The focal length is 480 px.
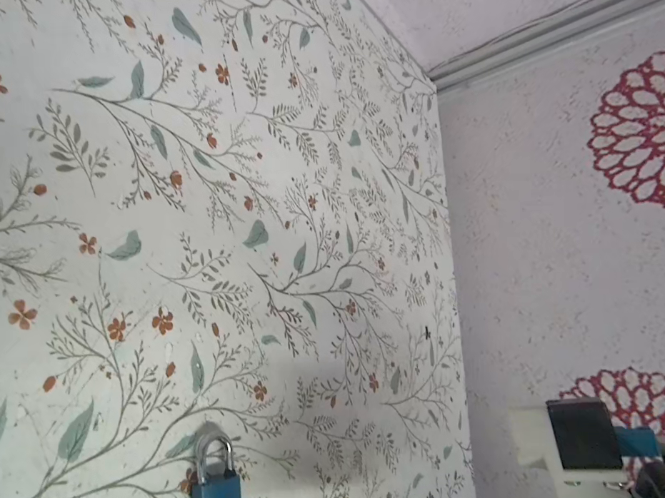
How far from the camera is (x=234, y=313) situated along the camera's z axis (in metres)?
0.35

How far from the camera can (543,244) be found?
784mm

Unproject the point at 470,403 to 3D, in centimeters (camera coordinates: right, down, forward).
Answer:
(18.5, 21.3, 78.0)

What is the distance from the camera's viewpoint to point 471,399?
77.9 centimetres

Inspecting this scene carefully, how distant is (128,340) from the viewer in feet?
0.86

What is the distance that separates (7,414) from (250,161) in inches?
10.25

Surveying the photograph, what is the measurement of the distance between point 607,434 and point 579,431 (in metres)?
0.01

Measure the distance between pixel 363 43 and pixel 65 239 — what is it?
498 mm

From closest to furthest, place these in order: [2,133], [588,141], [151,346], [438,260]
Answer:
[2,133]
[151,346]
[438,260]
[588,141]

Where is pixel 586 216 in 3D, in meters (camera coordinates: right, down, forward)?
(0.319, -0.039, 0.768)

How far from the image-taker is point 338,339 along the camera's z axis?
18.47 inches

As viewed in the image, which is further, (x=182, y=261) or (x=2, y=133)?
(x=182, y=261)

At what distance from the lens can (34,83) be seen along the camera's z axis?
23.6 centimetres

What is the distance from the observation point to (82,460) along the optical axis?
225mm

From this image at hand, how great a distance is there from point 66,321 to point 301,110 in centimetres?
31.8

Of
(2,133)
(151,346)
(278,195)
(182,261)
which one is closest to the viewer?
(2,133)

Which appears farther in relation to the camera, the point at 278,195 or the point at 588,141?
the point at 588,141

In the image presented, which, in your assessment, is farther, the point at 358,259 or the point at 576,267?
the point at 576,267

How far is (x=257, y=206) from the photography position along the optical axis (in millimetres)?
395

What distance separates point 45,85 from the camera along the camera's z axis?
0.24m

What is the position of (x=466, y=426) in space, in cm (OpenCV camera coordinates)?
(16.4, 22.3, 70.9)

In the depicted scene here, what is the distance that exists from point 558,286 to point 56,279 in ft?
2.26

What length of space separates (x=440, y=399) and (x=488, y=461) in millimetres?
166
